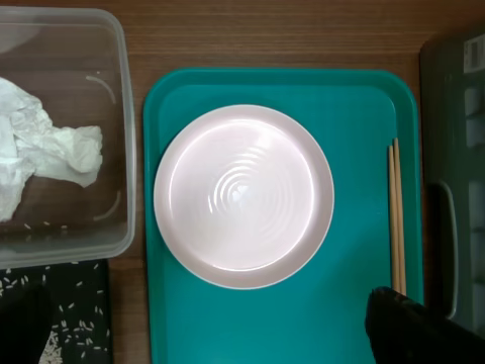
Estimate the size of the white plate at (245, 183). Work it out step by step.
Actual span ≈ 18.7 cm
Opposite edges: (244, 105), (244, 288)
Span in the image = 288 - 105 = 183 px
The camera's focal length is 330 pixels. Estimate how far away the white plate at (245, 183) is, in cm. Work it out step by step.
Depth = focal length · actual span / span in the image = 330 · 18.7 / 183 = 33.7 cm
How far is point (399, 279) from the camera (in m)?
0.374
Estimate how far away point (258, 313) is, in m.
0.355
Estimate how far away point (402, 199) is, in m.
0.375
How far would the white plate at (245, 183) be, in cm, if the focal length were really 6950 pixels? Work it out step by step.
Depth = focal length · actual span / span in the image = 6950 · 18.7 / 183 = 710.2 cm
